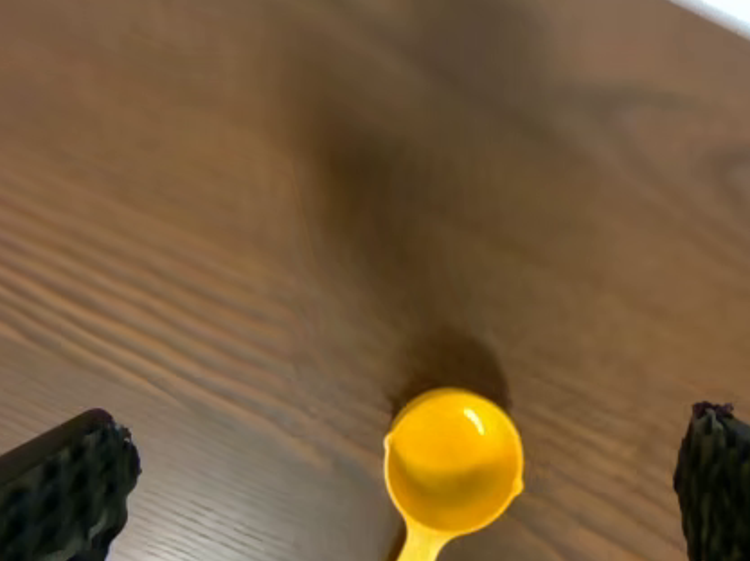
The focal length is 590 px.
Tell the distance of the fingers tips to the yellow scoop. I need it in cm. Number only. 21.6
